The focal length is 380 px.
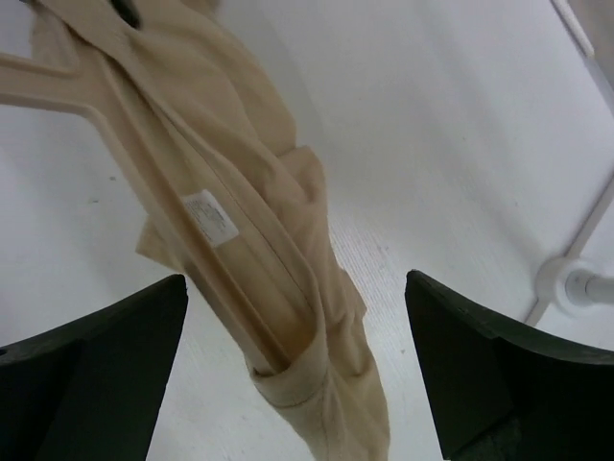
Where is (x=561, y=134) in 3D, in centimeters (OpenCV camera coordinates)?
(26.8, -10.4, 39.7)

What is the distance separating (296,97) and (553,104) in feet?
0.894

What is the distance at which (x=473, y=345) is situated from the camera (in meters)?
0.088

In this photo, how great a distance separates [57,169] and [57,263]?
3.52 inches

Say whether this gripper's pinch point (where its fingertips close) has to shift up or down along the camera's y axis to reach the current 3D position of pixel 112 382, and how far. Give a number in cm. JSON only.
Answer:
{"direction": "down", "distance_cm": 1.8}

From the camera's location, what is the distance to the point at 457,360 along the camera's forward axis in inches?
3.86

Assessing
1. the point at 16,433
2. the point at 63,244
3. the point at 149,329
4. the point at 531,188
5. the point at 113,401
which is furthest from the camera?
the point at 531,188

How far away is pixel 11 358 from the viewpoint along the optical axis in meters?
0.072

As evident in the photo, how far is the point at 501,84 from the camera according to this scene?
396mm

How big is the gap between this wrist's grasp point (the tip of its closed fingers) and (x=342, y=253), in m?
0.227

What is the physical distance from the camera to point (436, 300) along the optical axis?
0.367 ft

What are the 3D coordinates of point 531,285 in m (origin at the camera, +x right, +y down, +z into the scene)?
(0.227, 0.054, 0.385)

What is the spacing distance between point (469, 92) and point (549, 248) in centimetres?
18.1

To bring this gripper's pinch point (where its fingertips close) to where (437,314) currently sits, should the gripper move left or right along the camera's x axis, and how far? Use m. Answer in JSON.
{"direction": "right", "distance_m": 0.043}

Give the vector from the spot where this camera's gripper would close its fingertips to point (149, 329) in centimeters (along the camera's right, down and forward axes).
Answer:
(-4.3, 1.0, -3.5)

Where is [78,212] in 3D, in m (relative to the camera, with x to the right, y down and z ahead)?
(-0.219, -0.019, 0.356)

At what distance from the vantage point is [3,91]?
12.2 cm

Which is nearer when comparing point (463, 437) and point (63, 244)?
point (463, 437)

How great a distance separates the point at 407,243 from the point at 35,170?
366mm

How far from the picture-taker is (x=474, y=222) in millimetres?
384

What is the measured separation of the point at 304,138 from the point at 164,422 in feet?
0.987

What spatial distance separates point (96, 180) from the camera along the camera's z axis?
359 millimetres

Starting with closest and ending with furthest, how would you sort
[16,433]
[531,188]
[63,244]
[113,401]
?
1. [16,433]
2. [113,401]
3. [63,244]
4. [531,188]

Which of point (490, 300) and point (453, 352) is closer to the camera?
point (453, 352)

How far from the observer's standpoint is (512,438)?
2.85 inches

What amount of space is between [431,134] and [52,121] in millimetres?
372

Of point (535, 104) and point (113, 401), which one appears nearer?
point (113, 401)
